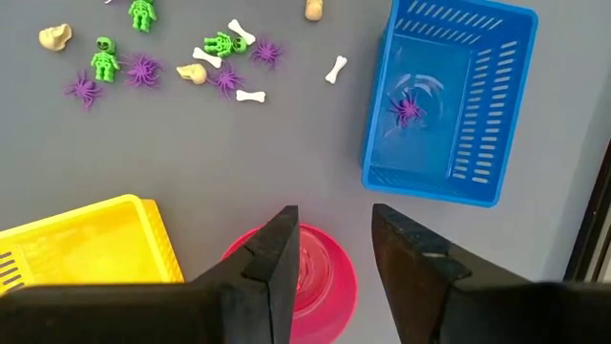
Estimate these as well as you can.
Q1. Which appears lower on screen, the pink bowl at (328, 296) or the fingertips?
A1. the pink bowl at (328, 296)

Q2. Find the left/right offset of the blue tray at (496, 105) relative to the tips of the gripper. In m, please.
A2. right: 0.147 meters

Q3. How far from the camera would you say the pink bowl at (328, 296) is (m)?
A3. 0.289 meters

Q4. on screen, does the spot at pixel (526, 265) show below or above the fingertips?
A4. below

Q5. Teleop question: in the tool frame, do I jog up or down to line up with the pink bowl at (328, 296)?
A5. down

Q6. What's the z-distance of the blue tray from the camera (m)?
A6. 0.254 meters

